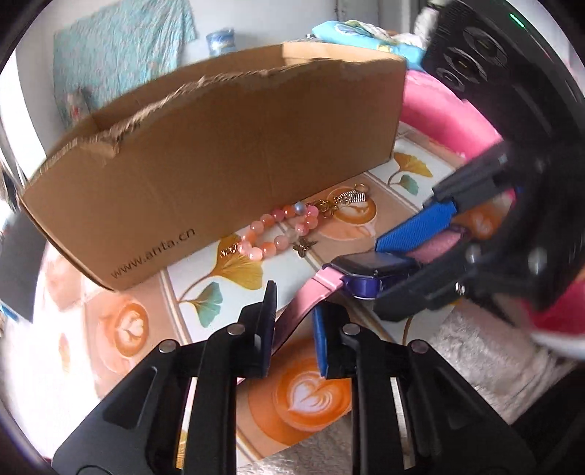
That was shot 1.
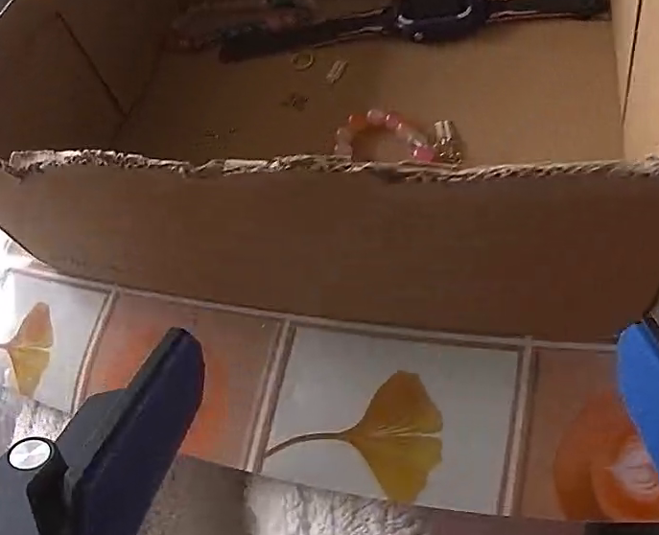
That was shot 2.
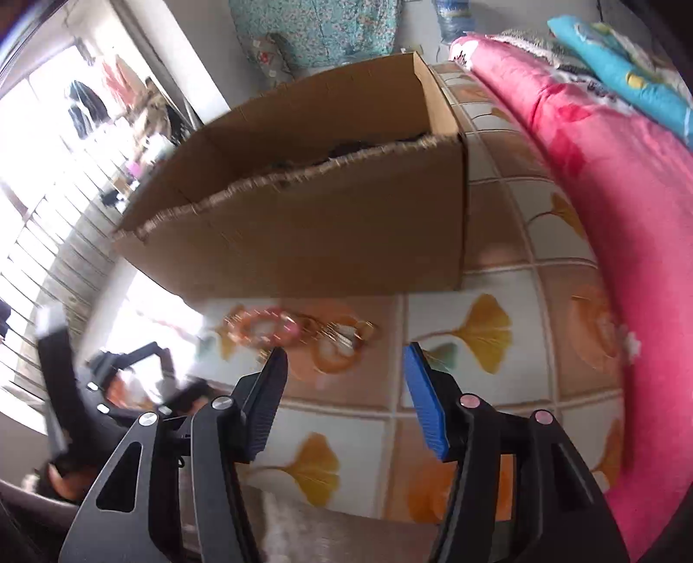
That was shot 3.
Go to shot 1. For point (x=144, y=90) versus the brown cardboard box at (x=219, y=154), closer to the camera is the brown cardboard box at (x=219, y=154).
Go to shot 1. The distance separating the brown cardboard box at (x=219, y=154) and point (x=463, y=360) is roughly 197 mm.
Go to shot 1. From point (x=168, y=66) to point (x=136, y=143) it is 2076 mm.
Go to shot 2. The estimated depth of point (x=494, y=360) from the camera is 217 mm.
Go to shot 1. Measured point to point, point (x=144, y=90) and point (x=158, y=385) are 324 mm apart.
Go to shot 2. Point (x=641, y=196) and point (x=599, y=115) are 152 mm apart.
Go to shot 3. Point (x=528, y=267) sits 165 mm from the camera.
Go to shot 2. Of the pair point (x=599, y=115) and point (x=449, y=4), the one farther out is point (x=449, y=4).
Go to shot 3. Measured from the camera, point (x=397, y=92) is 238 mm away.
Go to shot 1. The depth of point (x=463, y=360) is 90 mm.
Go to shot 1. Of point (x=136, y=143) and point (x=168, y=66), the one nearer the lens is point (x=136, y=143).
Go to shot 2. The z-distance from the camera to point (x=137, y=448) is 88 mm.
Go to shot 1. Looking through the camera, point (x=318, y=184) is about 191 mm away.
